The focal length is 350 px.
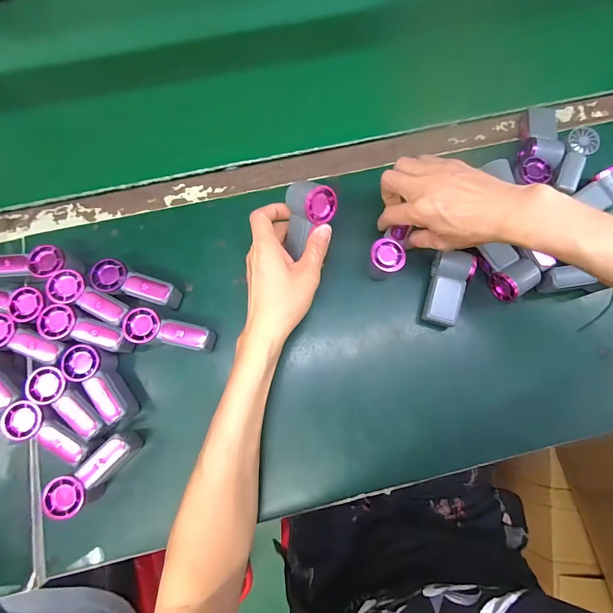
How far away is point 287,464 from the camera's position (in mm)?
411

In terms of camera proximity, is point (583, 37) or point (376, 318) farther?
point (583, 37)

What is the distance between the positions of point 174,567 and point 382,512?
27.6cm

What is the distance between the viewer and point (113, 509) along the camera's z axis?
0.397 m

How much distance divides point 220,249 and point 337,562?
427 mm

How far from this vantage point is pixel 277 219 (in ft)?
1.311

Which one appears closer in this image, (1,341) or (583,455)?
(1,341)

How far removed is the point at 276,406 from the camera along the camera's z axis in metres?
0.420

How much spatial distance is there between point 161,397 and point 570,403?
0.504 meters

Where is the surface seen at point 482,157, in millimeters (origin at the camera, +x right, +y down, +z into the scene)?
(248, -210, 487)

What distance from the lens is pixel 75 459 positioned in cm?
37.0

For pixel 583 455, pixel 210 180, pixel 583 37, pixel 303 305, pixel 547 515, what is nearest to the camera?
pixel 303 305

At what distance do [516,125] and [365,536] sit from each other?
1.986ft

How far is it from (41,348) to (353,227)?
391mm

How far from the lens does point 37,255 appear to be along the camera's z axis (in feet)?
1.360

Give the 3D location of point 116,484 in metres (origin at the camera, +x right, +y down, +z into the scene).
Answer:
(-0.212, 0.198, 0.402)

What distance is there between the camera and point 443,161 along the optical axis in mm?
382

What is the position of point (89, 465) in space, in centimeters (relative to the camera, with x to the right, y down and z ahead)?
(-22.4, 16.5, 37.4)

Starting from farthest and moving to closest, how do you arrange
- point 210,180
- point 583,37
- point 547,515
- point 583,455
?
1. point 583,37
2. point 547,515
3. point 583,455
4. point 210,180

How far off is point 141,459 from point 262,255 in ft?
0.889

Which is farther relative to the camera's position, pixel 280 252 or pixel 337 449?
pixel 337 449

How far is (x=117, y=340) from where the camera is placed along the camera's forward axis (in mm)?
401

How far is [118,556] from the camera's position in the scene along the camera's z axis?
39.2 cm
